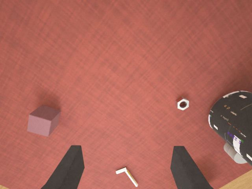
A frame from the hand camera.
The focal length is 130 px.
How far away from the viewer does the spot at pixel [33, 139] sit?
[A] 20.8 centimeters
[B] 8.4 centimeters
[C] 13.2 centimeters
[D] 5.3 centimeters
A

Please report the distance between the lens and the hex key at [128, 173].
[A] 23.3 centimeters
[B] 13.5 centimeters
A

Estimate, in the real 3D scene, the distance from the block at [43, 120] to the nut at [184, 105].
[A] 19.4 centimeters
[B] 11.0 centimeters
A

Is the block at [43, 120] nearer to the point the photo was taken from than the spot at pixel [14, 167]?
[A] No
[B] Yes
B

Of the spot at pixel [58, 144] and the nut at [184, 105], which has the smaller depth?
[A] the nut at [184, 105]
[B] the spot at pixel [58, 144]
A

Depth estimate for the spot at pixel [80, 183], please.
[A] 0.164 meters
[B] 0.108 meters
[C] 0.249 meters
C

